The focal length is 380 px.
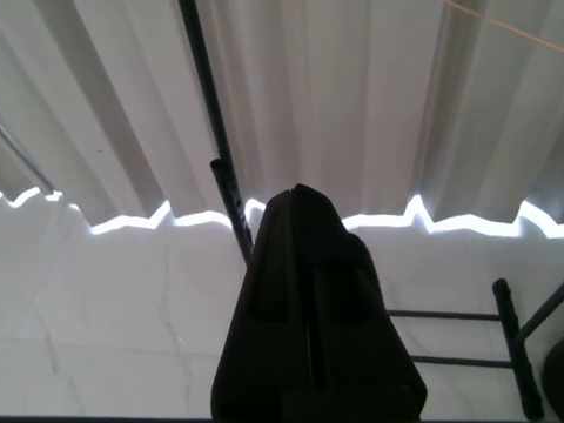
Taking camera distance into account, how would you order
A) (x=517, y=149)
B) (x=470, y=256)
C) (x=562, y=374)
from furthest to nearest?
(x=470, y=256) > (x=517, y=149) > (x=562, y=374)

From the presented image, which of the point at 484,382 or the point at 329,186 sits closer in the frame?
the point at 484,382

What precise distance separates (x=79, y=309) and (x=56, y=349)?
147mm

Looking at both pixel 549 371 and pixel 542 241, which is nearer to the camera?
pixel 549 371

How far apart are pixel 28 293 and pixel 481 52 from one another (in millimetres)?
1658

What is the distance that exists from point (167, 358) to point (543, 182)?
1.333 m

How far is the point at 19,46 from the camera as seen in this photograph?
104.5 centimetres

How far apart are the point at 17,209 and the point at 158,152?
0.865 metres

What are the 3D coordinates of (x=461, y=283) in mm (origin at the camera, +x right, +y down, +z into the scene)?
(584, 238, 1277)

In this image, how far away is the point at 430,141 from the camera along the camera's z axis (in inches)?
45.91

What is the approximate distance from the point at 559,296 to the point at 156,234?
1.291m

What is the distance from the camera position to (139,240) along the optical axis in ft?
4.902

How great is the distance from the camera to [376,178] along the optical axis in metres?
1.290

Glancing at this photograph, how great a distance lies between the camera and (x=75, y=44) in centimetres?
103.6

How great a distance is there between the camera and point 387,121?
1.117 metres

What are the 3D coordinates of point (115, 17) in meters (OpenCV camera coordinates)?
(-0.431, -0.504, 0.961)

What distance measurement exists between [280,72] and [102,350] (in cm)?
104.5

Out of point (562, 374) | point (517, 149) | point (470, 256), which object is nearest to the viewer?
point (562, 374)

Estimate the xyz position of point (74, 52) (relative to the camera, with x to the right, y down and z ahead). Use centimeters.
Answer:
(-59.5, -45.7, 105.8)

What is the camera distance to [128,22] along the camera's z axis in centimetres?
97.5

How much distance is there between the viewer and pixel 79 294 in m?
1.365

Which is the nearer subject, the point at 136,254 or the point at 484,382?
the point at 484,382

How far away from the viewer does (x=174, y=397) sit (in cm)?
111.9
